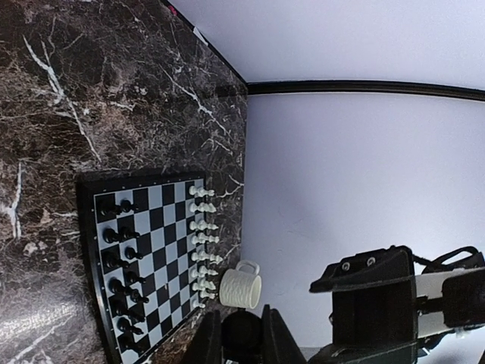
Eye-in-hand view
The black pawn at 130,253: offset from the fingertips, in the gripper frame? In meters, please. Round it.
The gripper should go 0.14 meters to the left, 0.12 meters down and 0.18 meters forward.

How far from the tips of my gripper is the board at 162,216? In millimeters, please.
My estimate: 308 millimeters.

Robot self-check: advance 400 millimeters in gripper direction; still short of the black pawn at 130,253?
no

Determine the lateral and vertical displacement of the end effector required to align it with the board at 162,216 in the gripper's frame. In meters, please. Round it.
To line the gripper up with the board at 162,216 in its own frame, it should move 0.11 meters to the left and 0.11 meters down.

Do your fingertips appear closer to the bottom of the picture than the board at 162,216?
Yes.

